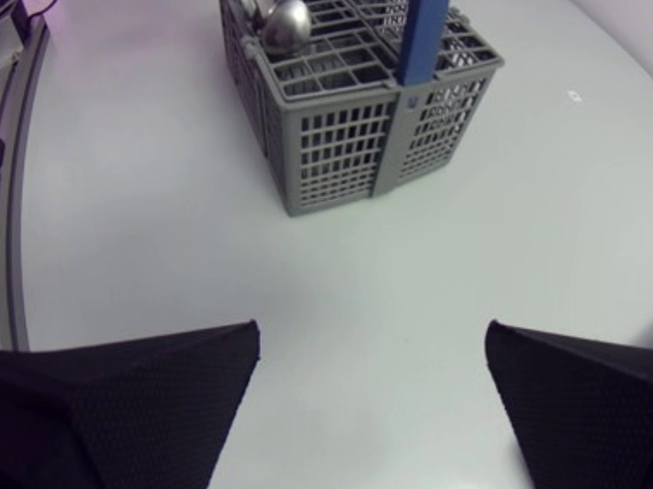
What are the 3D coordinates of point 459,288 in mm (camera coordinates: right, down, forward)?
(96, 33, 272)

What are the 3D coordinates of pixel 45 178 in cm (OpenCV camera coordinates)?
(-27.3, -5.9, 30.3)

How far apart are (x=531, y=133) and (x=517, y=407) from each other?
34.3cm

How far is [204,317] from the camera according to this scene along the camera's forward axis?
256 millimetres

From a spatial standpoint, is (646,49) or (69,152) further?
(646,49)

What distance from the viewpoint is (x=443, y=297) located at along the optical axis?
269 mm

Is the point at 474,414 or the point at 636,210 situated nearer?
the point at 474,414

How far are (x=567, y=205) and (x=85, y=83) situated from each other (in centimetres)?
52.6

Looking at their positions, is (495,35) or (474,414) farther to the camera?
(495,35)

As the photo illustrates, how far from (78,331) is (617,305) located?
1.427 feet

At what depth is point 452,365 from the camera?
0.246 m

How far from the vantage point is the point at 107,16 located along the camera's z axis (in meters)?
0.427

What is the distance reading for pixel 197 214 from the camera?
291 millimetres

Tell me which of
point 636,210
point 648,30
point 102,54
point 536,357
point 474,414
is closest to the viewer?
point 536,357

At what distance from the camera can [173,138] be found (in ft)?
1.066

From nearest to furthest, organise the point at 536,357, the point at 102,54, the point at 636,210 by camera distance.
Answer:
the point at 536,357 → the point at 636,210 → the point at 102,54

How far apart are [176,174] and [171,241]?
0.203ft

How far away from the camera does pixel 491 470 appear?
213 mm

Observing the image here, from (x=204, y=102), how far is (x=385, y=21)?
0.197 metres

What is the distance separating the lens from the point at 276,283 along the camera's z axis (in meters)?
0.270

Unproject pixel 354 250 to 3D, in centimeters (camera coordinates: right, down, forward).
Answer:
(2.0, 0.4, 28.3)

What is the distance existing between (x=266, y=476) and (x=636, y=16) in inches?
31.83

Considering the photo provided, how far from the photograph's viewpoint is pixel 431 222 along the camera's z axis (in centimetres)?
29.6
